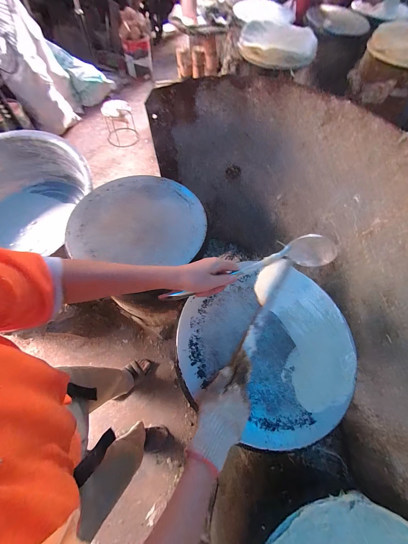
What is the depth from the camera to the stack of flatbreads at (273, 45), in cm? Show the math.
Edges: (237, 41), (316, 52)
Actual size parallel to the image plane ≈ 38.4 cm
Size in pixels = √((316 − 237)² + (52 − 41)²) = 80 px
Focal length ≈ 220 px
Depth = focal length × actual size / size in pixels = 220 × 38.4 / 80 = 105.6 cm
